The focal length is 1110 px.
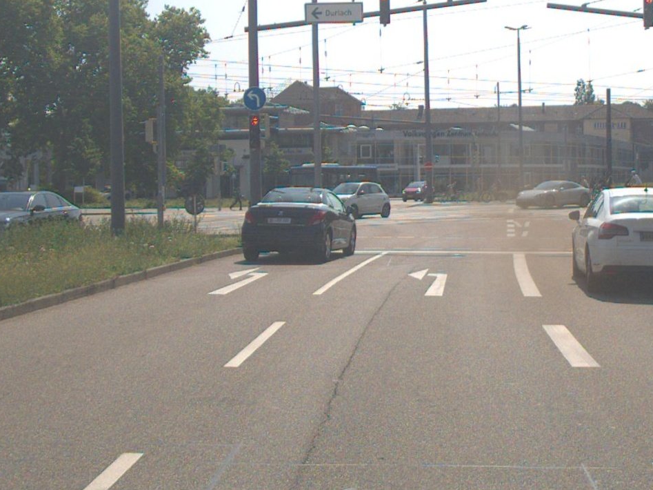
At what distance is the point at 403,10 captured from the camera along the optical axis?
1122 inches

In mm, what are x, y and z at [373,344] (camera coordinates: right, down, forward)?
(454, 908, 10743)

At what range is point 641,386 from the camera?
8.43 m

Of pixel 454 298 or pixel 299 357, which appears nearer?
pixel 299 357

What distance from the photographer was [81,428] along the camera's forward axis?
714cm

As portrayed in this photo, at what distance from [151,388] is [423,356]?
2676mm

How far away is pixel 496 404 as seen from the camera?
7806mm

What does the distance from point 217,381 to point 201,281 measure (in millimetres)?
8616

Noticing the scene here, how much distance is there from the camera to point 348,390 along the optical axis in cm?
837

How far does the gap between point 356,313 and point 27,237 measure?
22.6 feet

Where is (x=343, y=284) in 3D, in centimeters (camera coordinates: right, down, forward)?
(26, 56, 1679)

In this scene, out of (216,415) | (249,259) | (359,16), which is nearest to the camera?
(216,415)

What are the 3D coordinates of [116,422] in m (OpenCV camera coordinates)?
(-1.33, 1.07, 7.28)

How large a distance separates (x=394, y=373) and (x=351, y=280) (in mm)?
8611

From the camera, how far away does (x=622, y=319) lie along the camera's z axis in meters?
12.6

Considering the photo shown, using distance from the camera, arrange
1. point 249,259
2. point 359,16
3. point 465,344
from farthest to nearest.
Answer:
1. point 359,16
2. point 249,259
3. point 465,344

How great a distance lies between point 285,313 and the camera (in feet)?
42.6

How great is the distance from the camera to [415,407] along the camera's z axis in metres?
7.75

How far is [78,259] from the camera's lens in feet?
51.1

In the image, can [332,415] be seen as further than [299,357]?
No

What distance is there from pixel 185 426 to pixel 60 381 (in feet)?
6.65

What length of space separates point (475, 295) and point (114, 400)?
817 centimetres

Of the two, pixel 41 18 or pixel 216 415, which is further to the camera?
pixel 41 18
